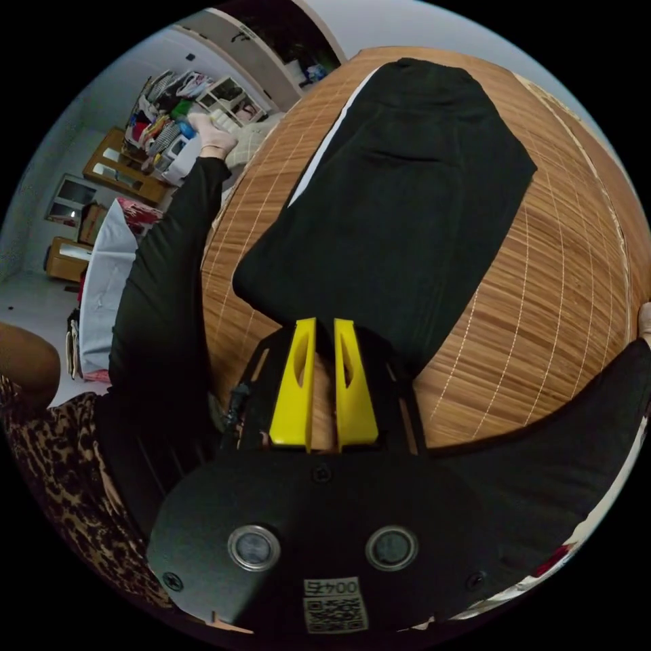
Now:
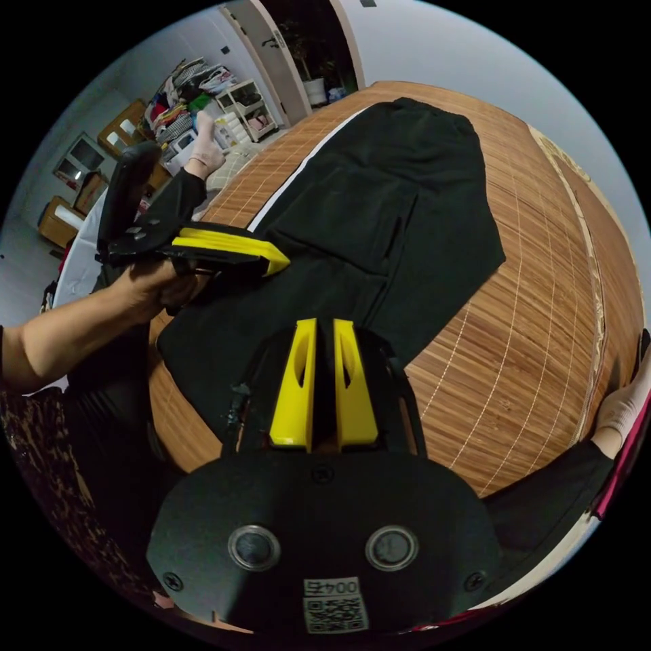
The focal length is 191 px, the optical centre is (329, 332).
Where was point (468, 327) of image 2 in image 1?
[529, 218]
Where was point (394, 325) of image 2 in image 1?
[481, 212]
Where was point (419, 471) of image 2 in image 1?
on the gripper
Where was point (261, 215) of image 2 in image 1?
[320, 152]
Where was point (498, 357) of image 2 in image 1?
[557, 242]
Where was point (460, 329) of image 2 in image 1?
[525, 219]
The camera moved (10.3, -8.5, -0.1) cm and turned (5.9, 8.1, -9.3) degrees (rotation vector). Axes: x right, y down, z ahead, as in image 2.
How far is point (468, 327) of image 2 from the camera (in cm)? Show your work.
In image 1: (529, 218)
Lens distortion: too large to triangulate
Depth ~ 18.6 cm
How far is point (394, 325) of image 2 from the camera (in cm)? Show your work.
In image 1: (481, 212)
Lens distortion: too large to triangulate
Depth ~ 18.9 cm
